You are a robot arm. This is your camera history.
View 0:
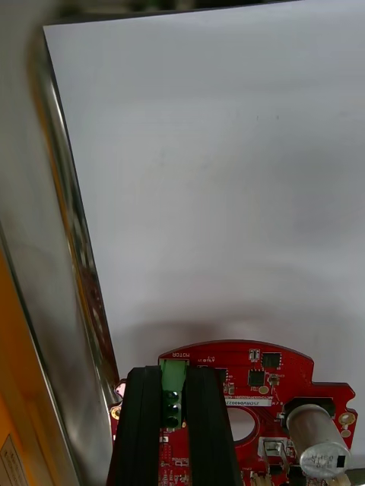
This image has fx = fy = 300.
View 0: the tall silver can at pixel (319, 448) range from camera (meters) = 0.103
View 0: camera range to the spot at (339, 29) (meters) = 0.091
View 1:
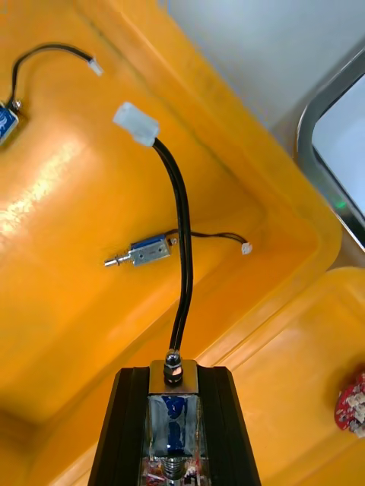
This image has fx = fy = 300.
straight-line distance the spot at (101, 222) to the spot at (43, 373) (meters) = 0.156
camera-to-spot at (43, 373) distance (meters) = 0.270
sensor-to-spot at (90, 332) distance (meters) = 0.260
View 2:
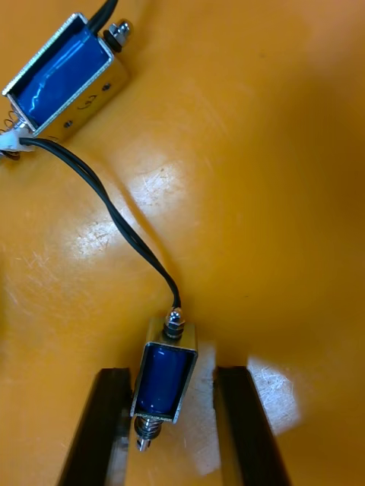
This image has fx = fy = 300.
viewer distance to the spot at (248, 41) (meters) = 0.081
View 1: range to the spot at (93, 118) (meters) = 0.200
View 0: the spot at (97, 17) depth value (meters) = 0.087
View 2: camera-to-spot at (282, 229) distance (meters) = 0.089
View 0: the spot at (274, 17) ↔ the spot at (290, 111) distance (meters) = 0.028
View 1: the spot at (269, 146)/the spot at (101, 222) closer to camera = spot at (269, 146)
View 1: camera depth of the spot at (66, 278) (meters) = 0.240
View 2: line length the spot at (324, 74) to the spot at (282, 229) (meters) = 0.044
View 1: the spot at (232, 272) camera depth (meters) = 0.230
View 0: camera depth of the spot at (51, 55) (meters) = 0.090
